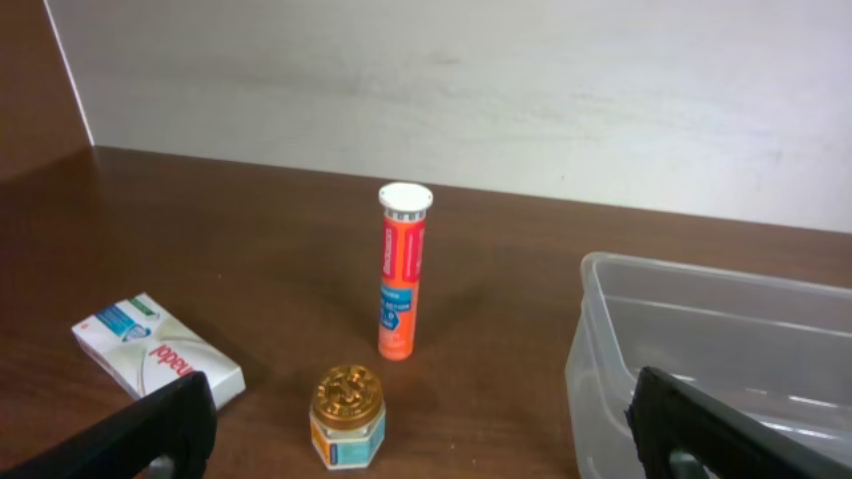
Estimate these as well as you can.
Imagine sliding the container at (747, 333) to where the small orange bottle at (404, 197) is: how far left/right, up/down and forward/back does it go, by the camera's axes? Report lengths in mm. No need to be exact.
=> Left 254 millimeters / up 97 millimeters / back 42 millimeters
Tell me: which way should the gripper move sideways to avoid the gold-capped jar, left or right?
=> Right
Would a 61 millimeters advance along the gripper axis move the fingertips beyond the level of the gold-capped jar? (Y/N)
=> N
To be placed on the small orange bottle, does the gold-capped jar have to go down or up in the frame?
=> Up
